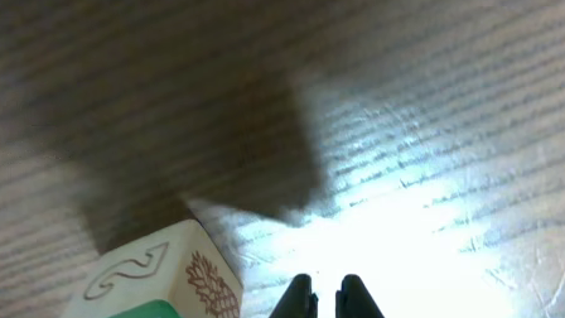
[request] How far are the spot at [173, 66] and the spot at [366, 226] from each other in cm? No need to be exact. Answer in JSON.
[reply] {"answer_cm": 6}
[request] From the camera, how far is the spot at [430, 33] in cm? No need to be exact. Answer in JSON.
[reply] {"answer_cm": 9}
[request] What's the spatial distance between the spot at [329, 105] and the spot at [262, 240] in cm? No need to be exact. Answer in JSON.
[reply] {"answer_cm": 4}
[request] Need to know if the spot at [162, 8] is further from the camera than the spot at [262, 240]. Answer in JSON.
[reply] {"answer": false}
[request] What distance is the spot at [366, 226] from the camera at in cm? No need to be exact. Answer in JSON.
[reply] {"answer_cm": 11}
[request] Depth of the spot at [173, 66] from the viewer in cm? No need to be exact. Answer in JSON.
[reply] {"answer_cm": 10}
